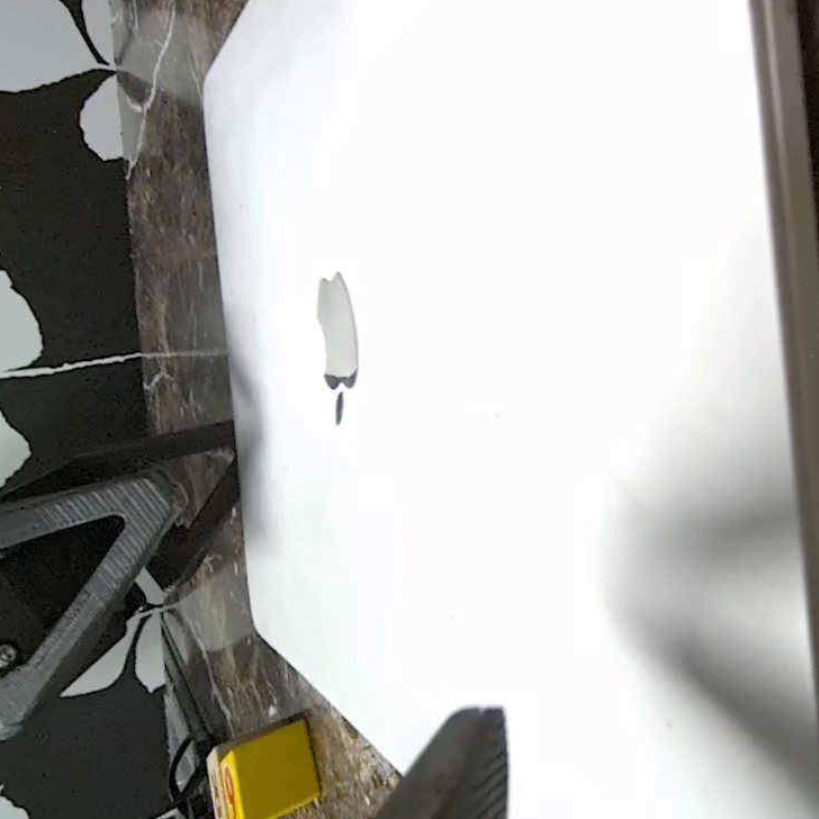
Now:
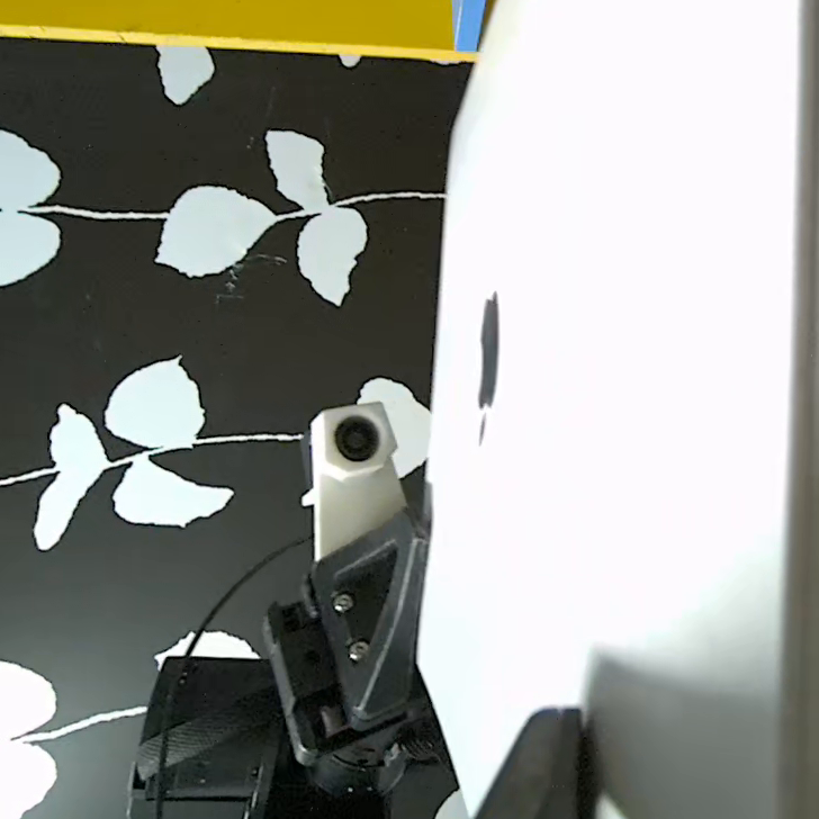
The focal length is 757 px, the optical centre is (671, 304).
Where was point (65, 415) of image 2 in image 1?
out of view
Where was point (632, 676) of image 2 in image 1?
moved
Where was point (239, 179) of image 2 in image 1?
out of view
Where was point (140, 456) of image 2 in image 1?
out of view
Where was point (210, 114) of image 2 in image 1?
out of view
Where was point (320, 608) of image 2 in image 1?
moved
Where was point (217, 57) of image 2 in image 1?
out of view
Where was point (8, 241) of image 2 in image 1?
out of view
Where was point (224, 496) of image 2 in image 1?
out of view
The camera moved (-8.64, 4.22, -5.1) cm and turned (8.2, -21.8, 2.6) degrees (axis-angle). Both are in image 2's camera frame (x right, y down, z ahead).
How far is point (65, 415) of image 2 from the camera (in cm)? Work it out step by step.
In image 1: out of view, so can't triangulate
Depth ≈ 67.8 cm
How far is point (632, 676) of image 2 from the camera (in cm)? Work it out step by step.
In image 1: it moved, so can't triangulate
Depth ≈ 8.2 cm
